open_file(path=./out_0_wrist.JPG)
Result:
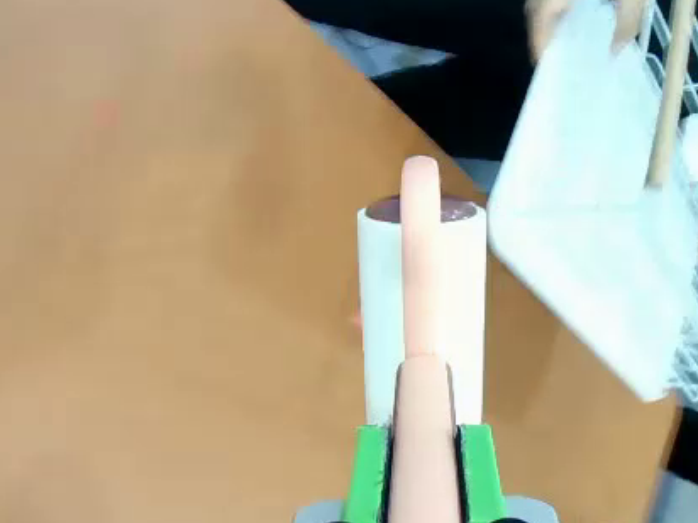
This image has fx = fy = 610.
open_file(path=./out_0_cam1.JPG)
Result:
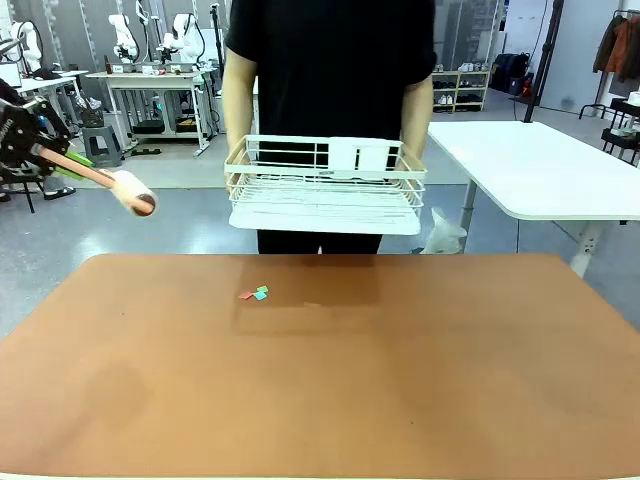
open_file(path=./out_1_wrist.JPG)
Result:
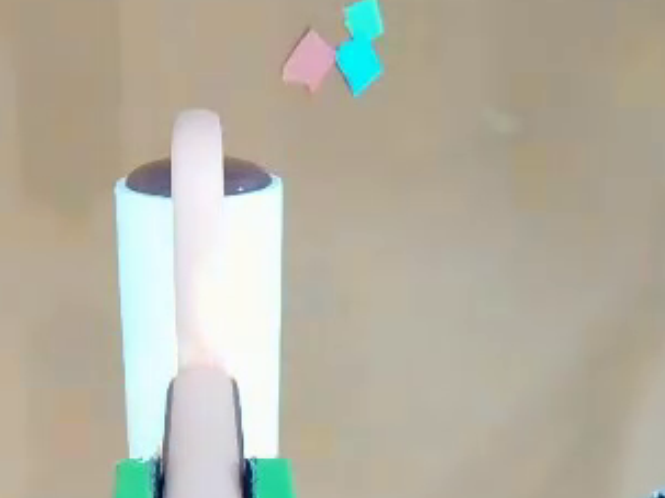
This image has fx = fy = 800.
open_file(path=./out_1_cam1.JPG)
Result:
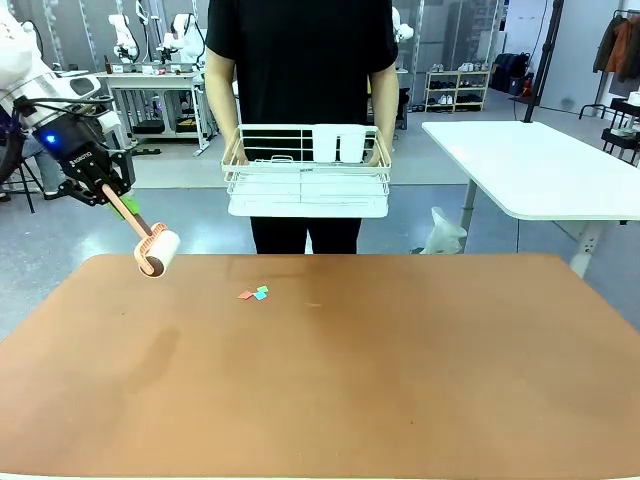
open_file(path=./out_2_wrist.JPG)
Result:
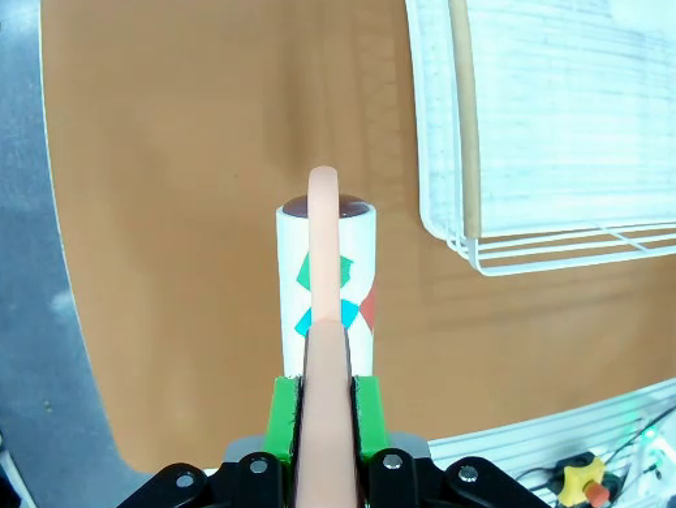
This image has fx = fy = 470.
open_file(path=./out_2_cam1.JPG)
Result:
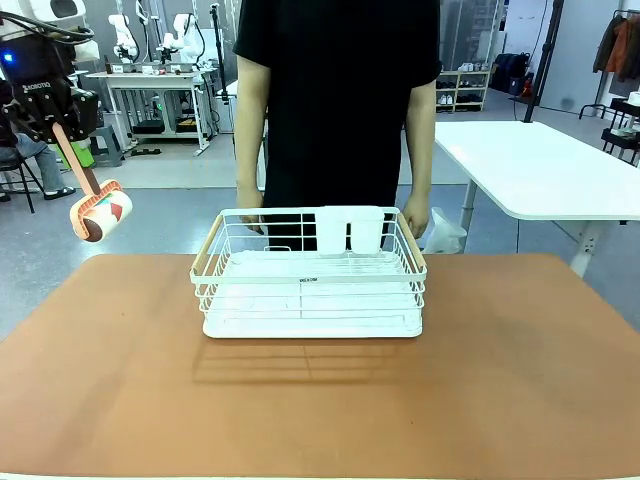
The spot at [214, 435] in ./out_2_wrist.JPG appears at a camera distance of 50.9 cm.
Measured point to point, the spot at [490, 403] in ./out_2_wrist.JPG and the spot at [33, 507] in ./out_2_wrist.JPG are 168.3 cm apart.
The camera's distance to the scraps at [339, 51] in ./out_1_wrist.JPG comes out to 40.9 cm.
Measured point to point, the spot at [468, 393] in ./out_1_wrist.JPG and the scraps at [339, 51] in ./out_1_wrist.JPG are 25.5 cm apart.
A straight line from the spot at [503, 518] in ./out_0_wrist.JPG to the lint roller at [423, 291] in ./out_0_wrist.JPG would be 6.7 cm long.
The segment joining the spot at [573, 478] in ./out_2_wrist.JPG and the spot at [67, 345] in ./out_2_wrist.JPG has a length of 131.1 cm.
